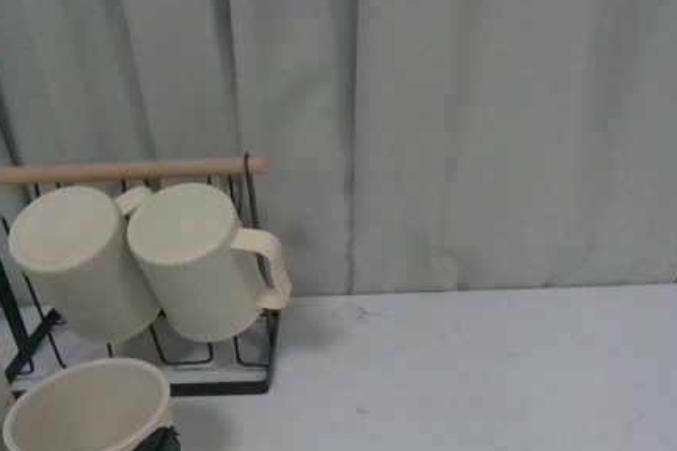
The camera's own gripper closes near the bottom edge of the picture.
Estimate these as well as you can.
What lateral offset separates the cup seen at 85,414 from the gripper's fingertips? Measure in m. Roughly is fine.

Close to 0.19 m left.

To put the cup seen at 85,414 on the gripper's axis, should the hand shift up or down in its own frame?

It's down in the gripper's frame.

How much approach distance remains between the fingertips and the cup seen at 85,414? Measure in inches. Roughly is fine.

About 10 in.

